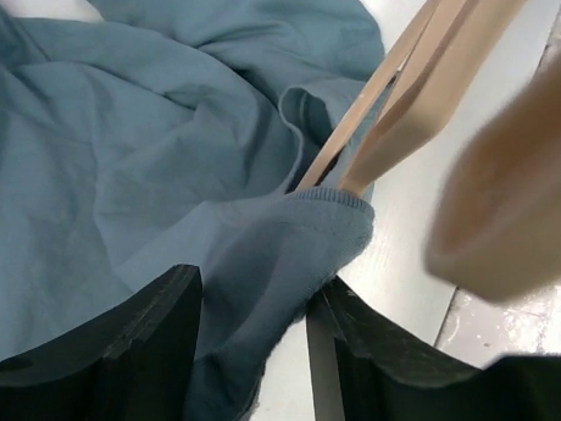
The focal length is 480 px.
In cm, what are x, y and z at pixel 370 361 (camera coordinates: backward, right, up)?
(-7.5, 1.4, -2.4)

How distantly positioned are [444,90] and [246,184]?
28.9 cm

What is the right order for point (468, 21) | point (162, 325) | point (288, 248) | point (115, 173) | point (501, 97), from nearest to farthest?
point (468, 21), point (162, 325), point (288, 248), point (115, 173), point (501, 97)

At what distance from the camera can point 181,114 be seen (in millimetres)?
356

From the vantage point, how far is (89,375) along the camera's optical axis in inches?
2.55

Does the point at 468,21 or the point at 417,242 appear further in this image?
the point at 417,242

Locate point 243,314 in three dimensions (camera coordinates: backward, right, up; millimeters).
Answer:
(-135, -11, -30)

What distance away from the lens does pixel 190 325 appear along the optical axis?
0.133 metres

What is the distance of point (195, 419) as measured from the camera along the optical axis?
0.128 m

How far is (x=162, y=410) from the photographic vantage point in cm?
10.1

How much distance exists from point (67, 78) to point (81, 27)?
0.138 feet

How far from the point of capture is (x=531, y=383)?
0.107 feet

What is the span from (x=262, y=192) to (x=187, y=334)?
24.2 cm

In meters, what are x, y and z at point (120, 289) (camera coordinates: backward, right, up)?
(-0.352, -0.120, -0.059)

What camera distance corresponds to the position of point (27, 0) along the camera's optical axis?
365mm

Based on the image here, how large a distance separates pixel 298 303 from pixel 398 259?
0.312m

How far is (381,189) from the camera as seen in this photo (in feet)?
1.352

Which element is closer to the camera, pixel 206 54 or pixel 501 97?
pixel 206 54

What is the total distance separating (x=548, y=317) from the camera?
1.439ft

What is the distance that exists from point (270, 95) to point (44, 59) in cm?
17.2

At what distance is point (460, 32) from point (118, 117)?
31.3 cm

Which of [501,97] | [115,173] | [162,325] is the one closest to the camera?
[162,325]

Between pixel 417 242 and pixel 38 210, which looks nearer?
pixel 38 210
